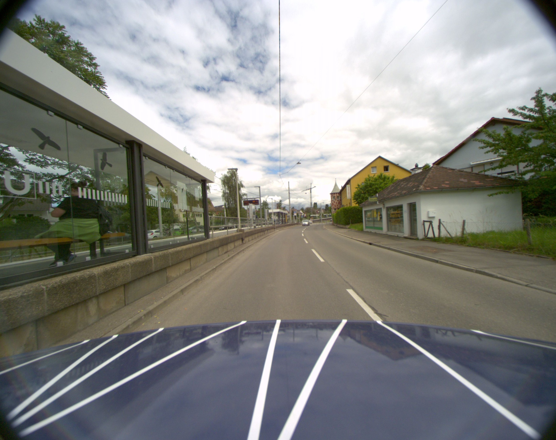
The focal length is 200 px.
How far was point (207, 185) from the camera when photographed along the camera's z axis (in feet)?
25.8

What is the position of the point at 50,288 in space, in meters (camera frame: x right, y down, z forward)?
(-3.04, 0.88, 2.59)

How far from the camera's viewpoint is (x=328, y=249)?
10.7m

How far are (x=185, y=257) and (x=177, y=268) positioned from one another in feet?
1.44

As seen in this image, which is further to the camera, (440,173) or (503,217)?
(440,173)

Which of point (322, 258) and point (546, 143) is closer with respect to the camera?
point (322, 258)

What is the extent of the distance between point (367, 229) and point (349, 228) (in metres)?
6.26

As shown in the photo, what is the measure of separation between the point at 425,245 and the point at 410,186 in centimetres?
481

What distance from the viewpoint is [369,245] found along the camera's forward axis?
38.5 feet

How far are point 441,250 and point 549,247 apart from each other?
264cm

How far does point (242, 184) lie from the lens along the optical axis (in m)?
46.2

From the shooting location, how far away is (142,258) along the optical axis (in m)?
4.02

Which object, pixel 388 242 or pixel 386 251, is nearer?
pixel 386 251

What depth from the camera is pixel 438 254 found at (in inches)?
290

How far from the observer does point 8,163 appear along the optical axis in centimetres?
1491

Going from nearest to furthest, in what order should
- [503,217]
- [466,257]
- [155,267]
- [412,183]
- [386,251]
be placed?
[155,267], [466,257], [386,251], [503,217], [412,183]

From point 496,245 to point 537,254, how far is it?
3.97 ft

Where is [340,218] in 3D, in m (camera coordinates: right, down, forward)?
(9.85, -0.56, 31.56)

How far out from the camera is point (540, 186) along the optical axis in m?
9.25

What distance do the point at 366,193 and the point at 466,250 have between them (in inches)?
807

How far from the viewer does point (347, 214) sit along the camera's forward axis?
88.7ft

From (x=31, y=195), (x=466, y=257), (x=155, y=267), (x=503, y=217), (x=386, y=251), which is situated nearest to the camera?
(x=31, y=195)

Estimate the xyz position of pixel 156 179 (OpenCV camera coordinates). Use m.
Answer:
(-4.03, -1.40, 6.44)
